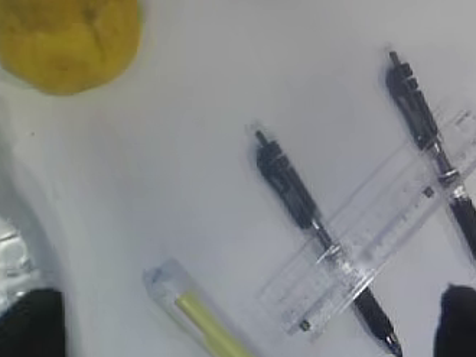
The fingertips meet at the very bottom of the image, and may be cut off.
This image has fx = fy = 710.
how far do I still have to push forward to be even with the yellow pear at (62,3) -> 7.4 inches more.
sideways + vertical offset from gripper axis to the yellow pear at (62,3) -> Move 2.9 inches to the left and 1.0 inches up to align with the yellow pear at (62,3).
